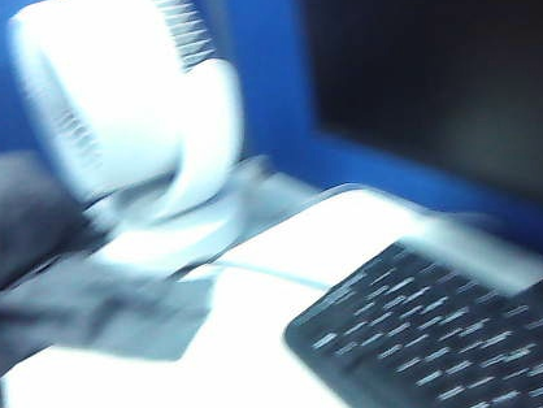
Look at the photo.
depth from camera for the surface at 534,255
1: 53.0 cm
2: 29.1 cm
1
depth from camera for the white fan at 127,87
1: 123.5 cm
2: 57.6 cm
2
depth from camera for the surface at 391,78
1: 16.3 cm
2: 41.4 cm
3: 25.9 cm
4: 66.0 cm
2
depth from camera for the surface at 239,39
1: 82.2 cm
2: 57.9 cm
1
depth from camera for the surface at 442,129
1: 39.3 cm
2: 59.9 cm
3: 138.9 cm
4: 91.2 cm
1
